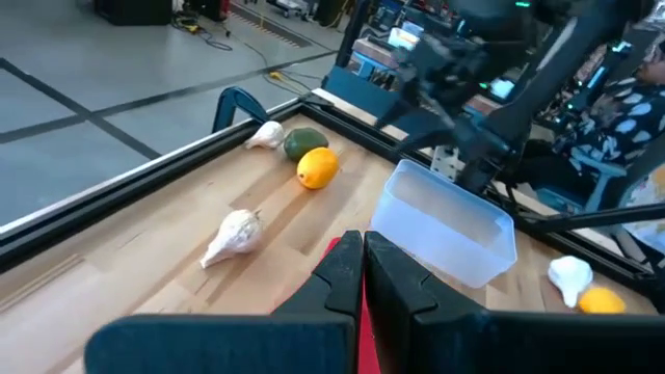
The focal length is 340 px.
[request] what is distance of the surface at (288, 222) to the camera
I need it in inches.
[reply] ~16.4 in
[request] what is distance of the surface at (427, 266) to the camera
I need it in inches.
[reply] ~17.4 in
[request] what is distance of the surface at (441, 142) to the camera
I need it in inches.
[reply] ~16.0 in
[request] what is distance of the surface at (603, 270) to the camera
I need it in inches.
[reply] ~23.5 in
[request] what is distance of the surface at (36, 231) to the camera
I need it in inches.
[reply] ~10.9 in
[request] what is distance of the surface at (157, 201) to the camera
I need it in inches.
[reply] ~14.4 in
